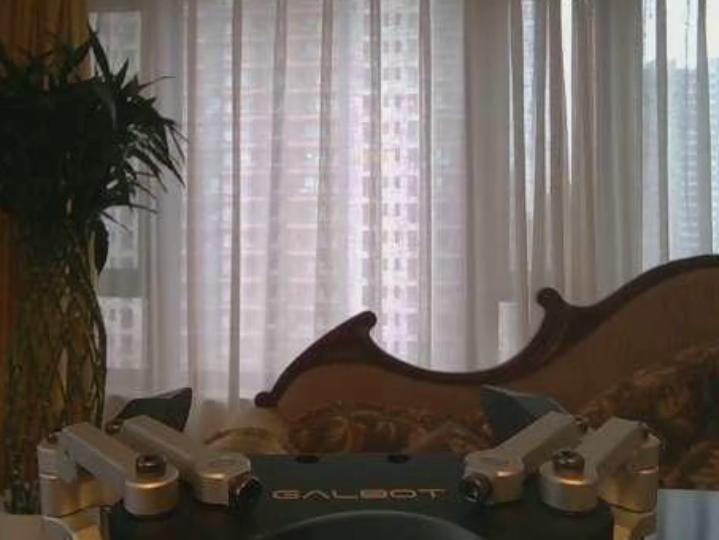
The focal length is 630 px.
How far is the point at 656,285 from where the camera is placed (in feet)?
6.369

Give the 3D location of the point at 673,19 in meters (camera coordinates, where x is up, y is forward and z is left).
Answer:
(1.000, 2.567, -1.248)

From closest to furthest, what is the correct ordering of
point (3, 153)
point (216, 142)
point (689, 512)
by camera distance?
point (689, 512) < point (3, 153) < point (216, 142)

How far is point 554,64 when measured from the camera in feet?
8.364

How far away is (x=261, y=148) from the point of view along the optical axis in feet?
8.310

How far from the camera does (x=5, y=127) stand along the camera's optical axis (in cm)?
167.2

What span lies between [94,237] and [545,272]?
1.711 m

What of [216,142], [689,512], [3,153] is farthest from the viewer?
[216,142]

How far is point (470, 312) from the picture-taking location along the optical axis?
8.329ft

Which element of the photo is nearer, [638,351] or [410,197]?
[638,351]

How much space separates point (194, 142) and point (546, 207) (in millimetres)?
1453

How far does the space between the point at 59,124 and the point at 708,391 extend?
1.884 metres

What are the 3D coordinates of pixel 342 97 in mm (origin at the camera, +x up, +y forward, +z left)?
(703, 2534, 75)

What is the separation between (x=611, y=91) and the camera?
2571 mm

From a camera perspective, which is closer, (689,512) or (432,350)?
(689,512)

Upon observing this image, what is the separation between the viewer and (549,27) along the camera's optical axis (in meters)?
2.545

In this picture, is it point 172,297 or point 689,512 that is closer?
point 689,512

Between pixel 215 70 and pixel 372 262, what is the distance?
1.027 m

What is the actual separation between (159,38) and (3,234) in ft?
3.349

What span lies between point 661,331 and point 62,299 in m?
1.761

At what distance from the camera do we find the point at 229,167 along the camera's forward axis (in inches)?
99.81

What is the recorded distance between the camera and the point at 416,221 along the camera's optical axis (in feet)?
8.344

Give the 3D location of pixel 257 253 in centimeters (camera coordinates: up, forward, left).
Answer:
(6.9, 253.7, 41.9)
